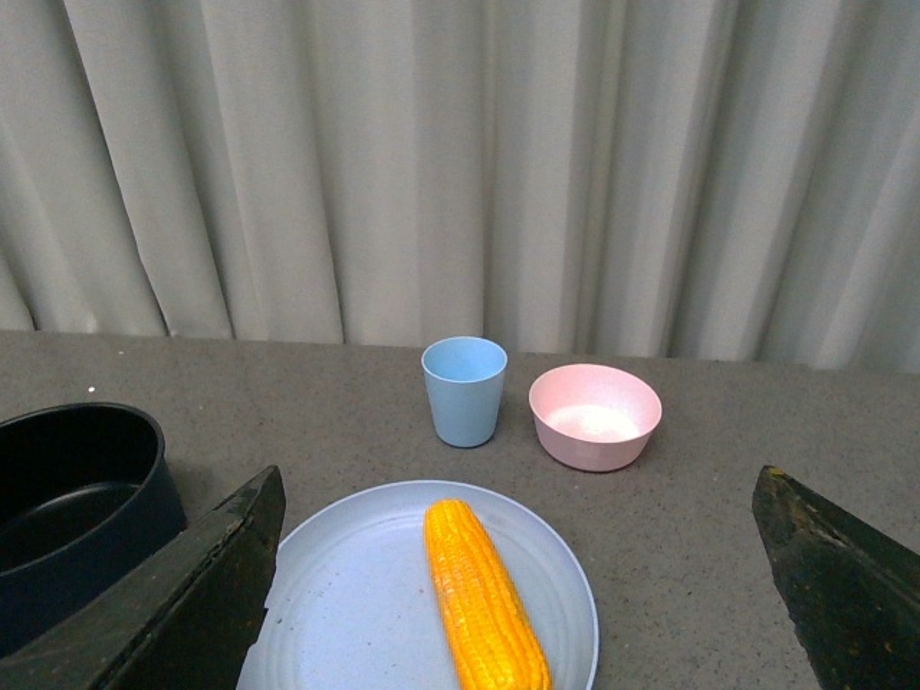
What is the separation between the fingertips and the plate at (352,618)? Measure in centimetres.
Roughly 33.3 cm.
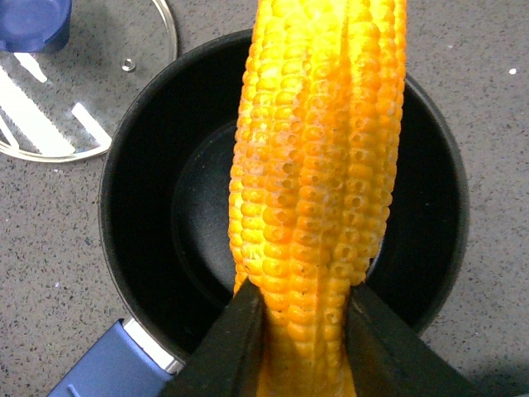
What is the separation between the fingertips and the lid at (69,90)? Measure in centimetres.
Roughly 23.4 cm.
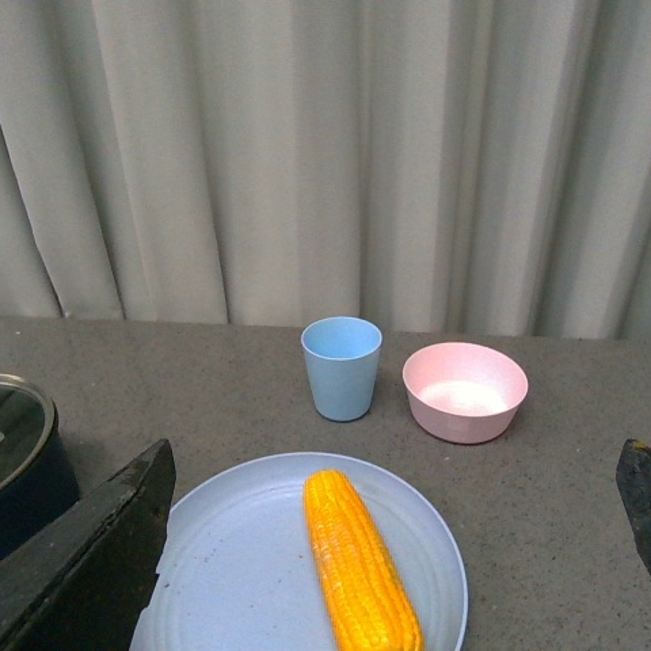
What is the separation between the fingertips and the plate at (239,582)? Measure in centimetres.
Roughly 33.4 cm.
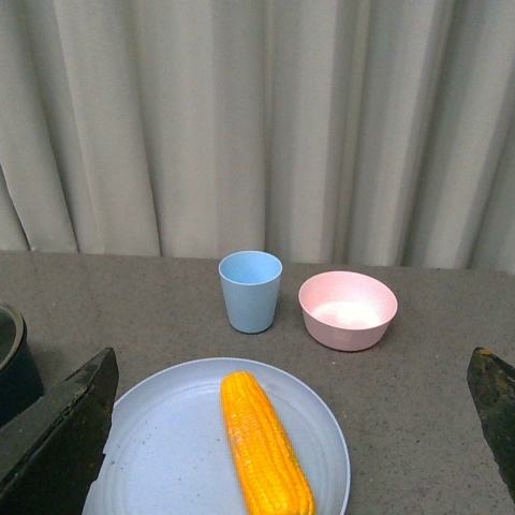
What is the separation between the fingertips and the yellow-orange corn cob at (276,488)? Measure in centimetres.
Roughly 25.5 cm.
